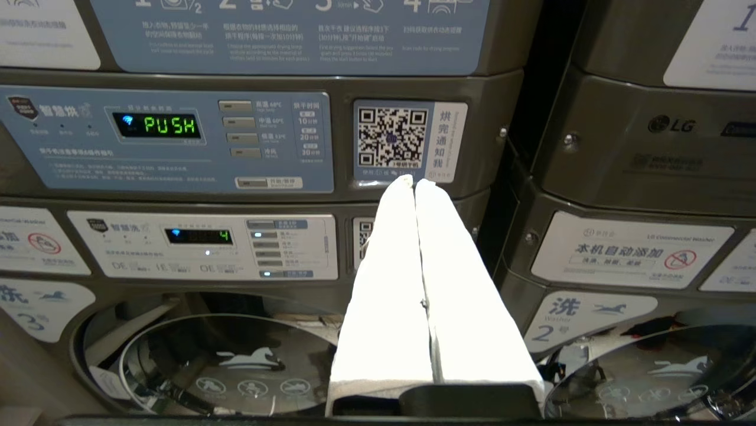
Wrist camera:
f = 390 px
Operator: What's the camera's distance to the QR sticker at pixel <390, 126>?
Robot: Roughly 345 millimeters.
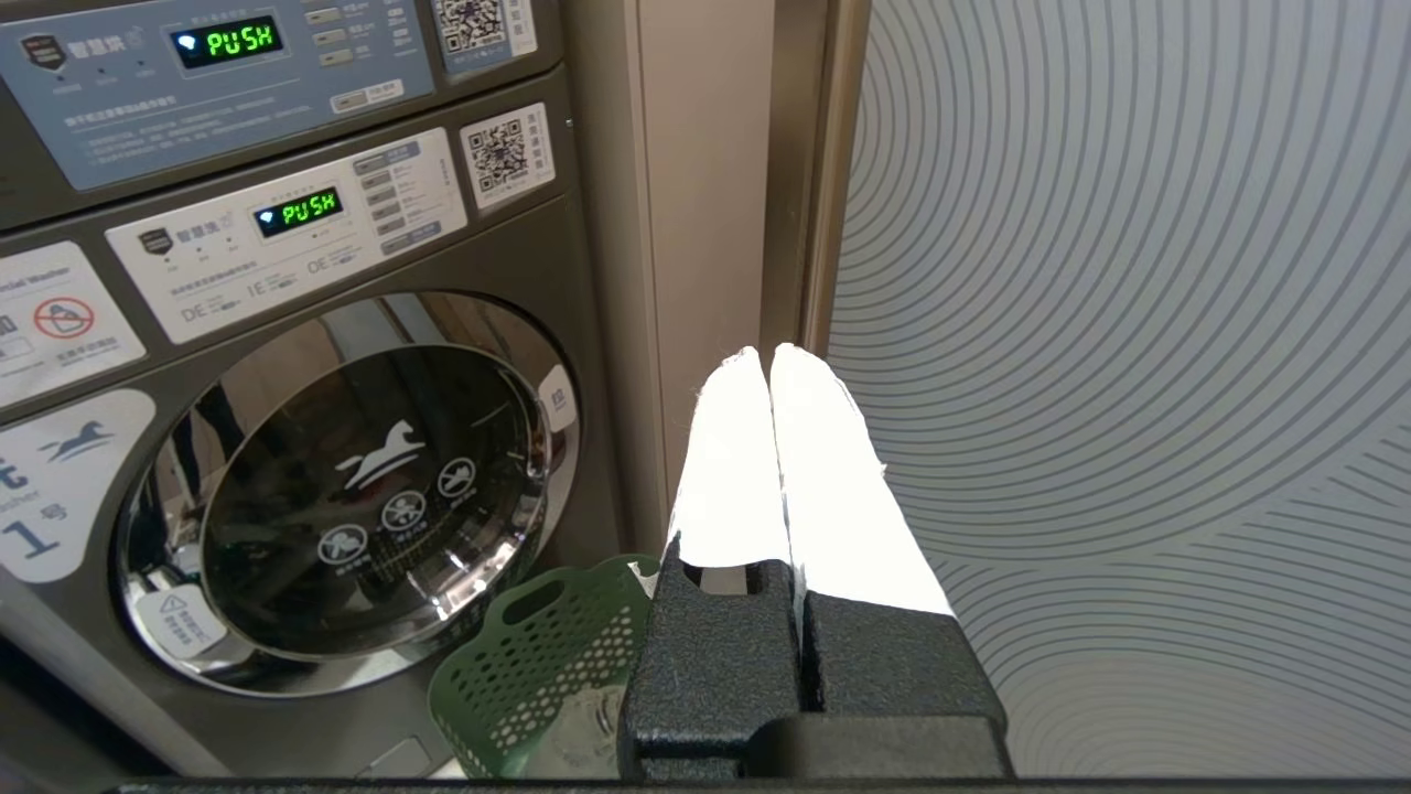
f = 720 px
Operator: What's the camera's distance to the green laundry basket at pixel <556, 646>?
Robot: Roughly 1090 millimeters.
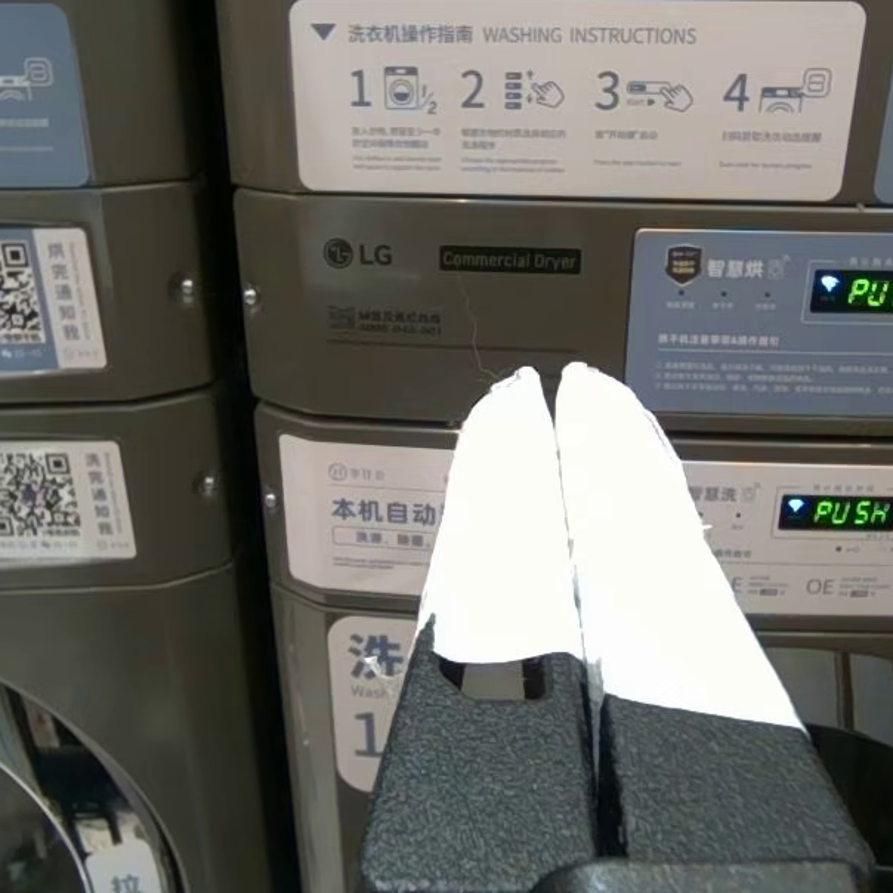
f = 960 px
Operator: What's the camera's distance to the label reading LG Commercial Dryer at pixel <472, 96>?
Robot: Roughly 491 millimeters.
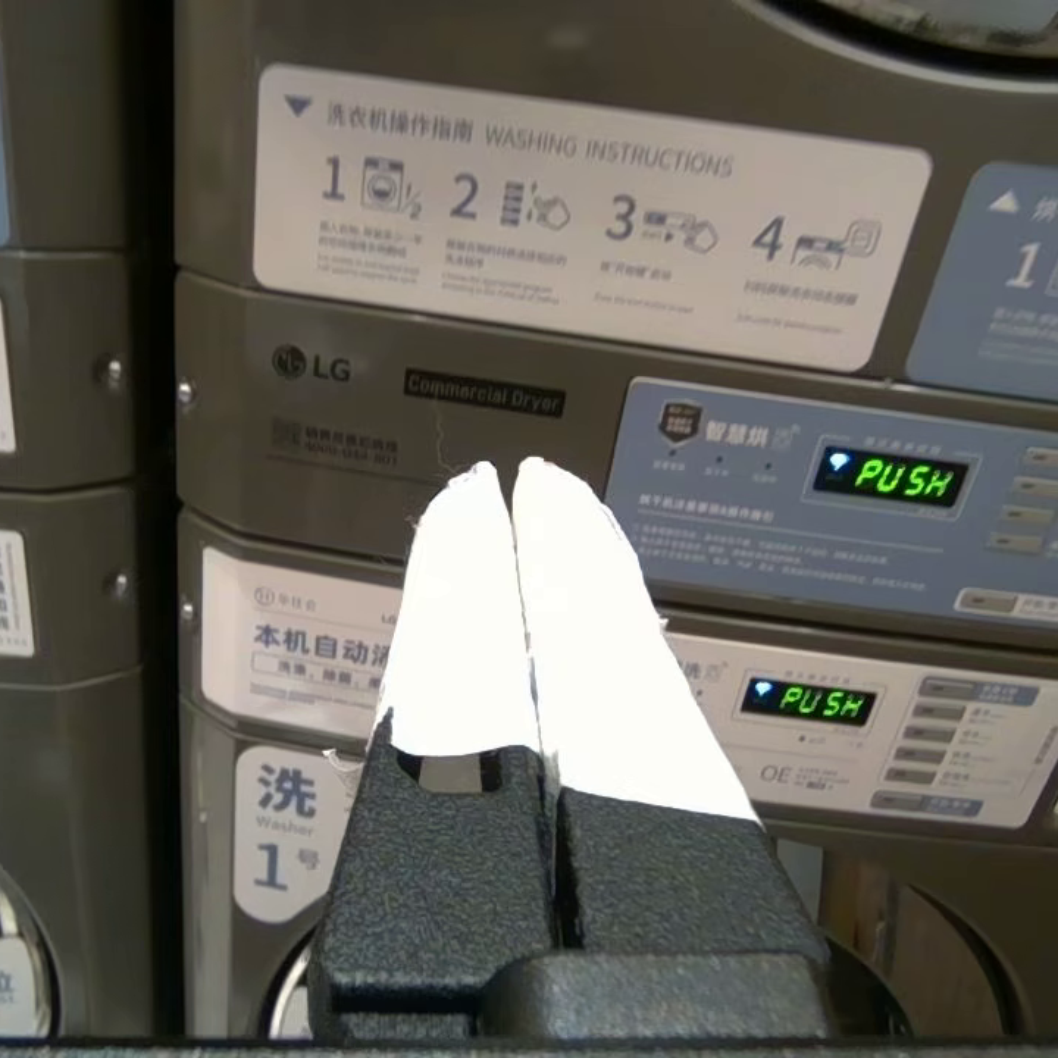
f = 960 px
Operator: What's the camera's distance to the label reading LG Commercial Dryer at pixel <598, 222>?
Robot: Roughly 414 millimeters.
